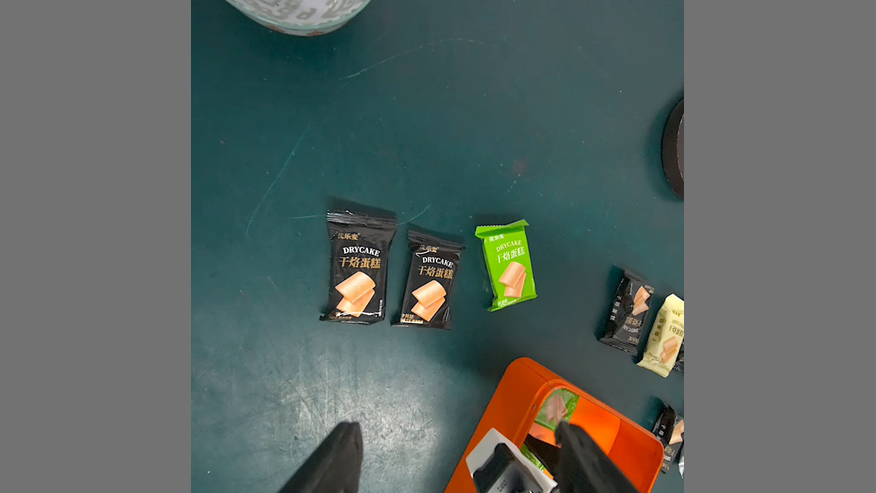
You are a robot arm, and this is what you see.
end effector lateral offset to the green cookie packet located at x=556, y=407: 9.7 cm right
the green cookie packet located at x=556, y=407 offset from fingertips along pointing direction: 16.6 cm
